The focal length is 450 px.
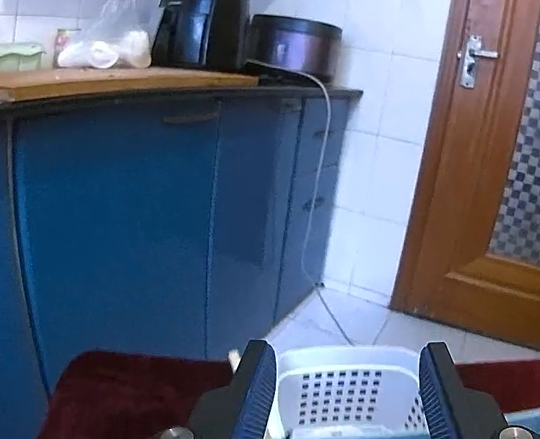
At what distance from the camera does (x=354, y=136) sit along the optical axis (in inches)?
61.93

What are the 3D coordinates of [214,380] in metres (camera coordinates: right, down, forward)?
(-0.058, 0.154, 0.412)

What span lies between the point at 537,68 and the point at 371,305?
1.067 m

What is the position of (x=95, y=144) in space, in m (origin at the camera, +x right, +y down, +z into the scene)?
(-0.267, -0.112, 0.634)

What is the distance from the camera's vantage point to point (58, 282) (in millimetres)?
629

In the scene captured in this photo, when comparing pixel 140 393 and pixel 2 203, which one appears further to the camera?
pixel 2 203

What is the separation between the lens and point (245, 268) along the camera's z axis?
117.8 centimetres

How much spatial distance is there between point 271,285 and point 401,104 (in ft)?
2.484

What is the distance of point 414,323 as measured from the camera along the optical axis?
1.564 meters

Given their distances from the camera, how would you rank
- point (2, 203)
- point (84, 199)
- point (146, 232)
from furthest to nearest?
point (146, 232)
point (84, 199)
point (2, 203)

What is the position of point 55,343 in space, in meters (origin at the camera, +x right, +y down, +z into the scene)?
(-0.353, 0.191, 0.643)

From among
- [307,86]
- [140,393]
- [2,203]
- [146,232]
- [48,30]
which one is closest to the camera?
[140,393]

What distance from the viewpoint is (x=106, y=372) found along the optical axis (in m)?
0.406

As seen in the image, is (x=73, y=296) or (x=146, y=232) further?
(x=146, y=232)

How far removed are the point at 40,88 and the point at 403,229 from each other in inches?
52.95

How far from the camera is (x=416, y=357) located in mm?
327

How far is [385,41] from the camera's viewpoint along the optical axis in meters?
1.432

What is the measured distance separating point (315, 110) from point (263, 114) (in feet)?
0.986

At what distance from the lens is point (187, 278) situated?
0.948 meters

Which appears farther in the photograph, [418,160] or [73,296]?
[418,160]

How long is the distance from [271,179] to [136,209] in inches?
19.40

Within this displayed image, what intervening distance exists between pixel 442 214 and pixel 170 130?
1.037 meters

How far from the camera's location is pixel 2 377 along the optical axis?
1.799ft
